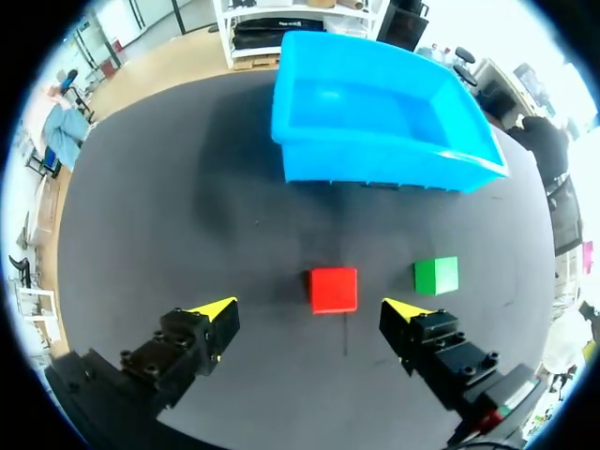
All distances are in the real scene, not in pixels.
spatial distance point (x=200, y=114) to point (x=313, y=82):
14 cm.
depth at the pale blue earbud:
Can't see any pale blue earbud.
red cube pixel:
(x=333, y=290)
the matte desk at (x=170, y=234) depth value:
15 cm.
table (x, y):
(x=141, y=234)
